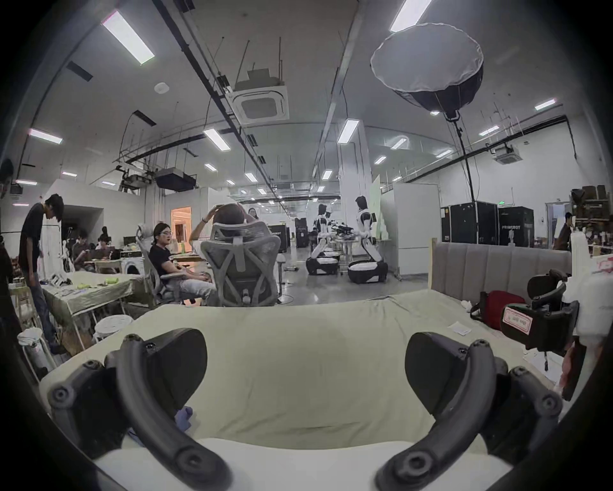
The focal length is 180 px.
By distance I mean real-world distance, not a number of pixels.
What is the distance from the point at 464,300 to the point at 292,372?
1020 mm

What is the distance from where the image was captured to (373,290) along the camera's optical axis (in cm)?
268.6

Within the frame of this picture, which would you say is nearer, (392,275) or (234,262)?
(234,262)

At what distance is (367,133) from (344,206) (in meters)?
3.256

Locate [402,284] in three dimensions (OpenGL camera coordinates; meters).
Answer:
(1.618, -0.644, -2.783)

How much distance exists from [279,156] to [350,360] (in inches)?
319.91

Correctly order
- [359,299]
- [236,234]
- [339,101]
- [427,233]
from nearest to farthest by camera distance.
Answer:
[236,234], [359,299], [427,233], [339,101]

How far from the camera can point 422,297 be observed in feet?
3.362

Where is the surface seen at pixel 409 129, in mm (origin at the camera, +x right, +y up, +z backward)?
(4102, 4675, -5545)

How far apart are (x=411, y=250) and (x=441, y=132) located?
634.7 cm

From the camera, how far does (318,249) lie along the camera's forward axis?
399.0cm

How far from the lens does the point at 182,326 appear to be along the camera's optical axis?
77.1cm

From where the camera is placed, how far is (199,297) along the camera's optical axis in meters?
1.468

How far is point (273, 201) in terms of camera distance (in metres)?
7.686

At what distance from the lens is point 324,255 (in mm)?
4285

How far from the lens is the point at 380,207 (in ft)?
12.368

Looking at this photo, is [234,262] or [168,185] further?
[168,185]

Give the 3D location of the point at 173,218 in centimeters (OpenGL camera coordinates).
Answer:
(-544.3, 114.5, -610.6)

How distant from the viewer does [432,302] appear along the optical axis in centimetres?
90.7

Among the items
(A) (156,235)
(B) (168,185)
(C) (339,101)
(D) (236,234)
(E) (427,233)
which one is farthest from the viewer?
(B) (168,185)

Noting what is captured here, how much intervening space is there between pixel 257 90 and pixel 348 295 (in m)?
3.532

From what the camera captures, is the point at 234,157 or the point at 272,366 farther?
the point at 234,157

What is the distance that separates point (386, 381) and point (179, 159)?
334.59 inches
